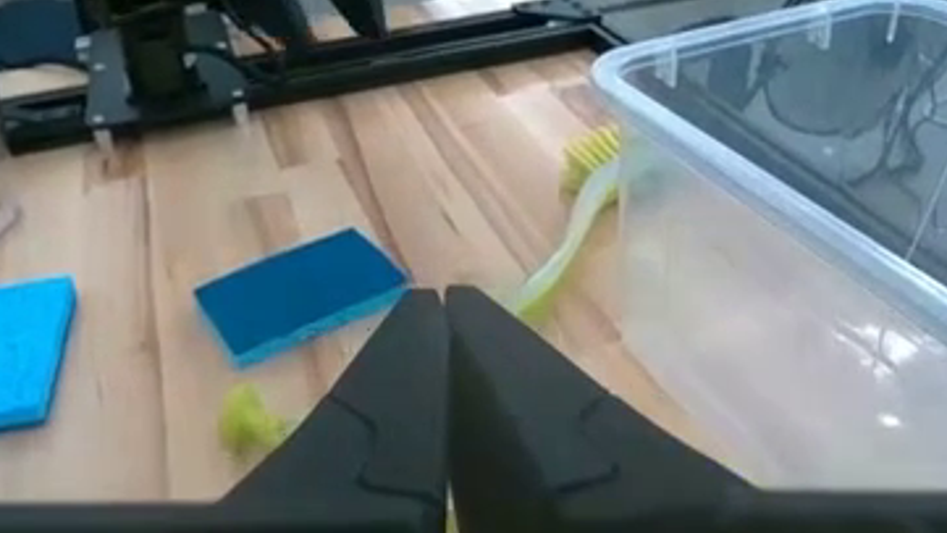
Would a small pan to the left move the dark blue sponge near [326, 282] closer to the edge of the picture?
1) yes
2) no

2

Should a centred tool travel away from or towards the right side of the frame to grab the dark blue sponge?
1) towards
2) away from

2

